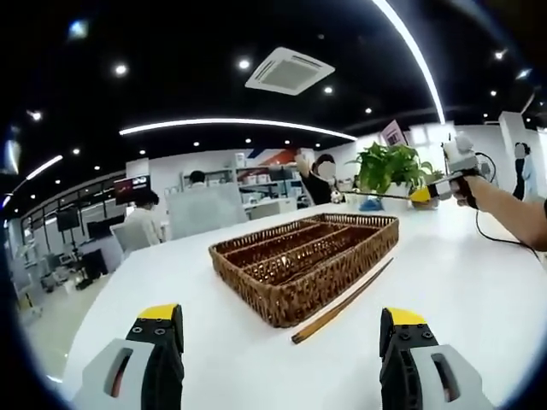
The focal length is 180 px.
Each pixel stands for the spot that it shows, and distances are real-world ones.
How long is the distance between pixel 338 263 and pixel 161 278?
0.365 m

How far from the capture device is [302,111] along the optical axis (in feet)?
11.784

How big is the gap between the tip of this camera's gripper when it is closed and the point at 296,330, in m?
0.073

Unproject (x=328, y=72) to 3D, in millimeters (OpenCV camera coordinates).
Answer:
(603, -2019, 1749)

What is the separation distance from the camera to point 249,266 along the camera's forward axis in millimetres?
232

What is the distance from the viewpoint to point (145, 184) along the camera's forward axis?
6.933 ft

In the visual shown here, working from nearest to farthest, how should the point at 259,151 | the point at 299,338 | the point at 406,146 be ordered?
the point at 299,338
the point at 406,146
the point at 259,151

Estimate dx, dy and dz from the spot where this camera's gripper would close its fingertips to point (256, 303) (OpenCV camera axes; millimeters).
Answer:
(-28, 44, 67)

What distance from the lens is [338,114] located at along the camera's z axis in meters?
3.774

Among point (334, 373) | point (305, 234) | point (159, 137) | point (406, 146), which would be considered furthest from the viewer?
point (159, 137)

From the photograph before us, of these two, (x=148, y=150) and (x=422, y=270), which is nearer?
(x=422, y=270)

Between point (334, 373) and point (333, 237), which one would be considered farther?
point (333, 237)

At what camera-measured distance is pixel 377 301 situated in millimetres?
179

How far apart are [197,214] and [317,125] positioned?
4.662 metres

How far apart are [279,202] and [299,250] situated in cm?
302.8

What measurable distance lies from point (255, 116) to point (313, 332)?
4.272 m

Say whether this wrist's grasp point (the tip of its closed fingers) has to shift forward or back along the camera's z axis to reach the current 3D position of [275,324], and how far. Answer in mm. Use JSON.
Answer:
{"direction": "forward", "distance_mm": 44}

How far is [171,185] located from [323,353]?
5700 millimetres

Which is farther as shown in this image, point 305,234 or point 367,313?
point 305,234

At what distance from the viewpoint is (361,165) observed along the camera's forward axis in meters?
0.738

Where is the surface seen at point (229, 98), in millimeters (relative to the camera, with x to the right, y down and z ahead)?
(-983, -2233, 2601)

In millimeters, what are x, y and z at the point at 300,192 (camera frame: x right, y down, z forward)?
(440, -776, 4720)

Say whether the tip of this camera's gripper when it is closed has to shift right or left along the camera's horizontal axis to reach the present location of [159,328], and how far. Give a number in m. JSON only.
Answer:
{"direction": "left", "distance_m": 0.060}

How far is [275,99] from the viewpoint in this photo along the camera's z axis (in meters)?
2.945

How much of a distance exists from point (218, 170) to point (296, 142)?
8.992 ft

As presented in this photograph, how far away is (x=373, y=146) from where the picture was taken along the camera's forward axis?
28.38 inches

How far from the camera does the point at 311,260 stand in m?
0.296
